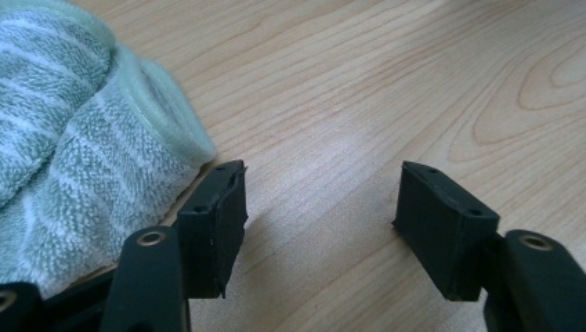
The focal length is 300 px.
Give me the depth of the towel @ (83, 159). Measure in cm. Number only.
10.0
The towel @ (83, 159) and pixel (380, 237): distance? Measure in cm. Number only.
10.4
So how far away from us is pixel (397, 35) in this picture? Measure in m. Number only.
0.160
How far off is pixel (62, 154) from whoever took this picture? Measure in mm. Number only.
102
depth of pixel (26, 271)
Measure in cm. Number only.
9.5
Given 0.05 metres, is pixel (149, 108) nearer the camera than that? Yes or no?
No
